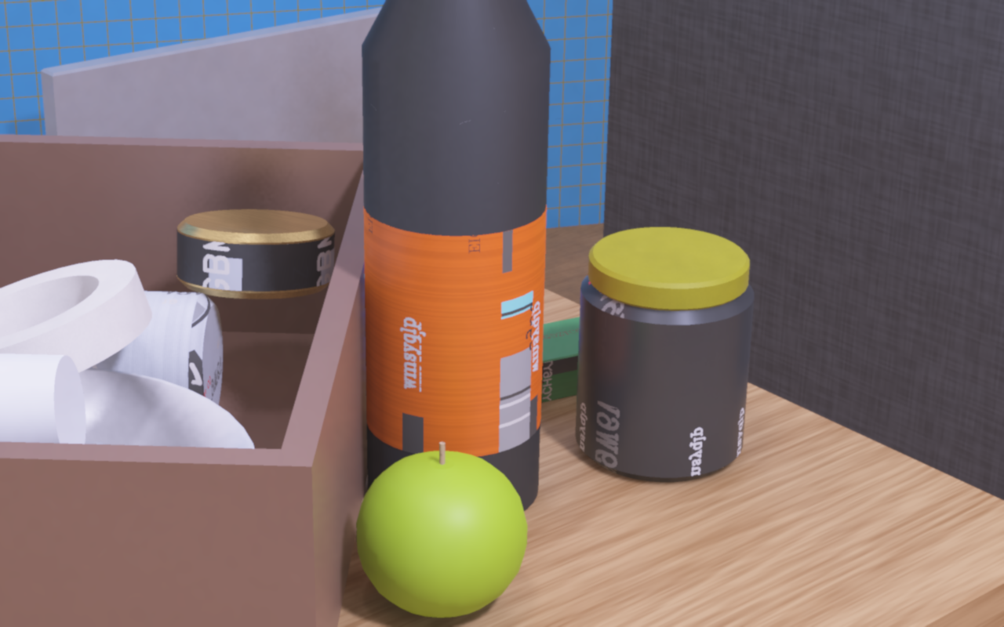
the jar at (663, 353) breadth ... 0.09m
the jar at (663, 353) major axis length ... 0.14m
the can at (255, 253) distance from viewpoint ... 0.98m
